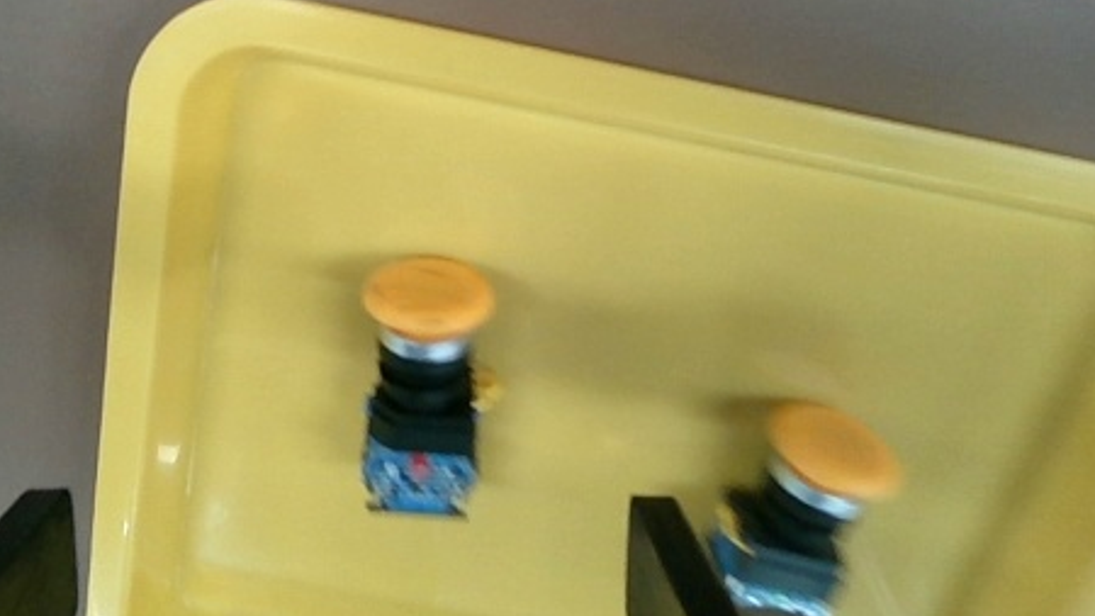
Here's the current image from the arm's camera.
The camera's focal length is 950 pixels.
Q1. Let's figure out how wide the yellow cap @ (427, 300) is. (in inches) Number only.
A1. 1.5

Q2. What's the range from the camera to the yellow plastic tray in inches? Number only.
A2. 11.5

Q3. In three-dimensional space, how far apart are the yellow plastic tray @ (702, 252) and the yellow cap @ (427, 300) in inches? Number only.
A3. 3.4

